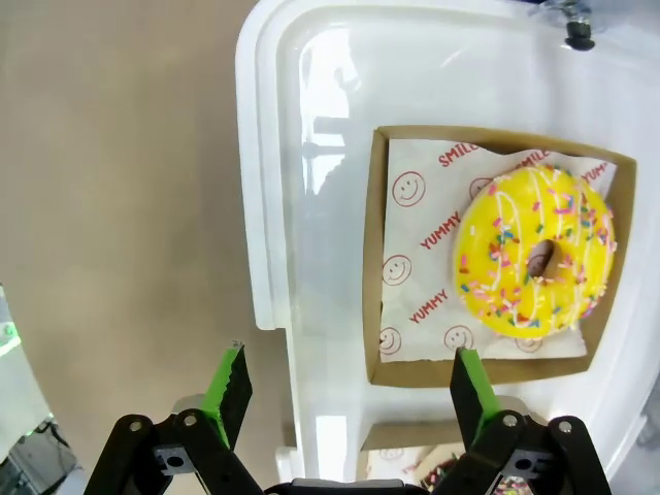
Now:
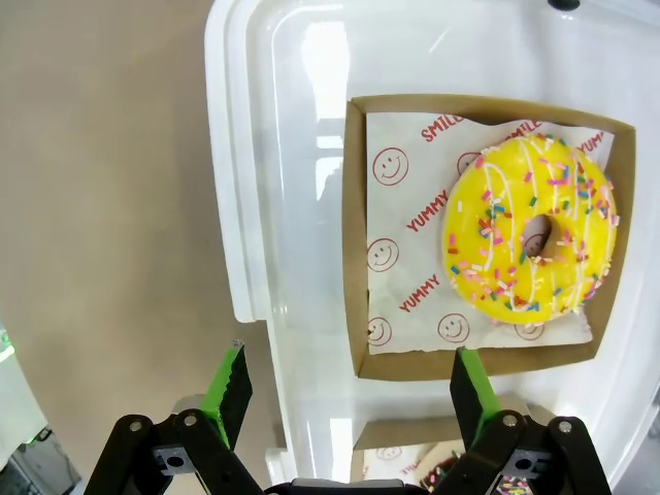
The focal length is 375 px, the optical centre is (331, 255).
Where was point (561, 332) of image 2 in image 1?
[558, 346]
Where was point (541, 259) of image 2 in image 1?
[543, 280]
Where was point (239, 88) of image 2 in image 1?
[270, 108]
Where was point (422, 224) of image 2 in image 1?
[434, 242]
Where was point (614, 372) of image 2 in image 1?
[605, 384]
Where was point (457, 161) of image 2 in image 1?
[469, 185]
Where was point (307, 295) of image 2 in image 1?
[324, 305]
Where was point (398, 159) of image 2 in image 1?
[416, 182]
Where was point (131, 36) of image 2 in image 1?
[158, 45]
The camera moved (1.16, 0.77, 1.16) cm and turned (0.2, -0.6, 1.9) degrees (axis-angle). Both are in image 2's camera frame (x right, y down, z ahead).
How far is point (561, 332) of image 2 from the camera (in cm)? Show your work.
In image 1: (558, 346)
Lens distortion: too large to triangulate
Depth ≈ 17.5 cm
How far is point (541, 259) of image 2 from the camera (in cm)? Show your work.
In image 1: (543, 280)
Lens distortion: too large to triangulate
Depth ≈ 16.1 cm
